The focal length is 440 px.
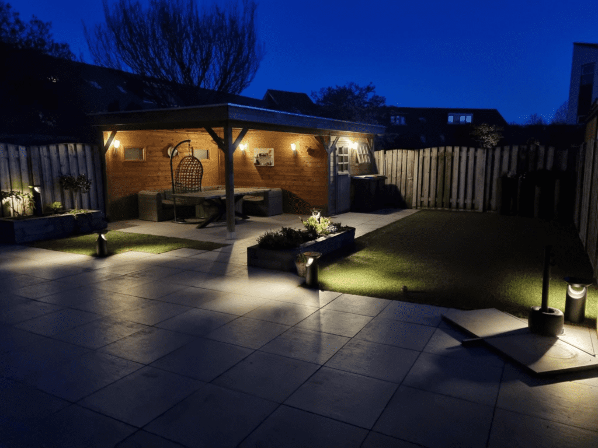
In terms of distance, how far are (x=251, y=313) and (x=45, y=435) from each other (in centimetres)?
238

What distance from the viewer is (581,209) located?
9320 mm

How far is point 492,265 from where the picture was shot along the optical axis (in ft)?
22.9

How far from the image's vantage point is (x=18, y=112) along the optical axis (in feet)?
57.4

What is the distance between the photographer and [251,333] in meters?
4.26

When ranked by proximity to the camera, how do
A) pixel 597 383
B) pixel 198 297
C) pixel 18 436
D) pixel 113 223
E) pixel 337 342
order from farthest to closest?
pixel 113 223 > pixel 198 297 > pixel 337 342 > pixel 597 383 > pixel 18 436

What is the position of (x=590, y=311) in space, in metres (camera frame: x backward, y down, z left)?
(-4.81, 0.97, -3.20)

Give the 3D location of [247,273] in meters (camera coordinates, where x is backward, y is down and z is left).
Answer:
(-6.49, 0.74, 0.77)

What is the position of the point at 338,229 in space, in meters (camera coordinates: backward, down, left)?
(-8.48, 0.11, -0.76)

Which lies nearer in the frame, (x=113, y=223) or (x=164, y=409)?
(x=164, y=409)

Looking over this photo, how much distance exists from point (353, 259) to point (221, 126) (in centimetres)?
418

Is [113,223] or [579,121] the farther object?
[579,121]

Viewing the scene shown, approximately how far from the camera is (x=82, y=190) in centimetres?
1052

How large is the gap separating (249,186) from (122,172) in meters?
3.94

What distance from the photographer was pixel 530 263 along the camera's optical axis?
7078 mm

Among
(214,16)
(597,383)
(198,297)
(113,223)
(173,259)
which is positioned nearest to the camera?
(597,383)

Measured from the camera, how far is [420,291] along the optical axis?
5.64 metres

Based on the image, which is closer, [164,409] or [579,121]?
[164,409]

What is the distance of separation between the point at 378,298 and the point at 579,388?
2.39m

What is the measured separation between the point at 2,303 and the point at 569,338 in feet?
19.9

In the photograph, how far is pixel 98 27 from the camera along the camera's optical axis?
73.7ft

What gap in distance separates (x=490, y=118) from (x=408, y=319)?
2899 centimetres

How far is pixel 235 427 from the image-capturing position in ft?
9.04
